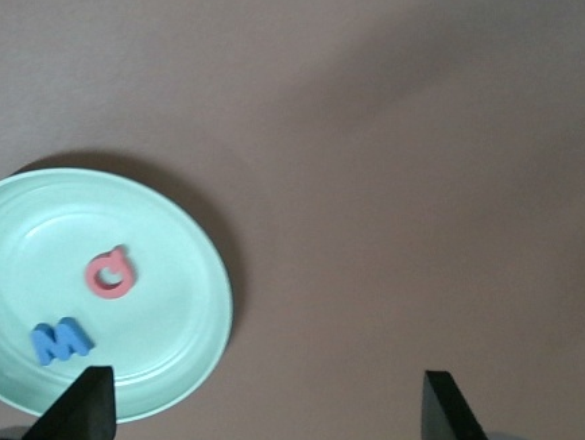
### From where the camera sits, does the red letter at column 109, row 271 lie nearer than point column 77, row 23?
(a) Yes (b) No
b

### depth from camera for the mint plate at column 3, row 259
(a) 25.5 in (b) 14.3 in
b

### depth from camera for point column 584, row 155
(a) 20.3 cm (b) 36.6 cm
b

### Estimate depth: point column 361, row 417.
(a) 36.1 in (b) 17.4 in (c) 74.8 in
b

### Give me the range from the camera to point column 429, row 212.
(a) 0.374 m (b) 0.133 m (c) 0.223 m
a

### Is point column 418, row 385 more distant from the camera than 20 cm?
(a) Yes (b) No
a

